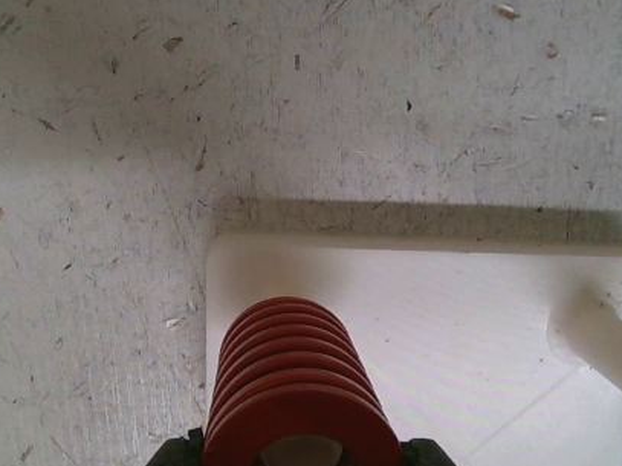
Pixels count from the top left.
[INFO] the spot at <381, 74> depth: 0.152 metres
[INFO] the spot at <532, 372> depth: 0.158 metres
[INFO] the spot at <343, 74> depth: 0.151 metres
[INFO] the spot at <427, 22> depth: 0.150 metres
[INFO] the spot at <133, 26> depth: 0.145 metres
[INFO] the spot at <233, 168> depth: 0.154 metres
